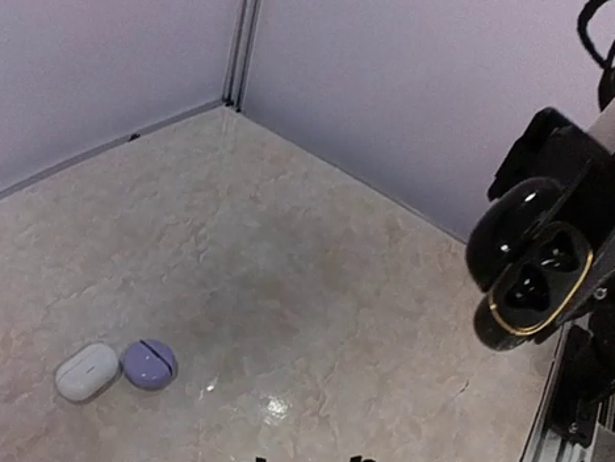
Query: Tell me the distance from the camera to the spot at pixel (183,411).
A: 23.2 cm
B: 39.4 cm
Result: B
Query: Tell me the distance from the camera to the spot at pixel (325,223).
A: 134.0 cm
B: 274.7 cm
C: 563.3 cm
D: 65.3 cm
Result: D
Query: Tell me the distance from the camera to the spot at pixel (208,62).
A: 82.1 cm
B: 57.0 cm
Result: A
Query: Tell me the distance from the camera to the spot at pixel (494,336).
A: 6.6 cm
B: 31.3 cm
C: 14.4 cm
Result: C
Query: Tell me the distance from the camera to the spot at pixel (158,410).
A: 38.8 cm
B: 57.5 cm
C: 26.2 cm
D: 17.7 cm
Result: A
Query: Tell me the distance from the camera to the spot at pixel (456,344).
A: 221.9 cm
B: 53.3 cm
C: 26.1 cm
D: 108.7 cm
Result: B
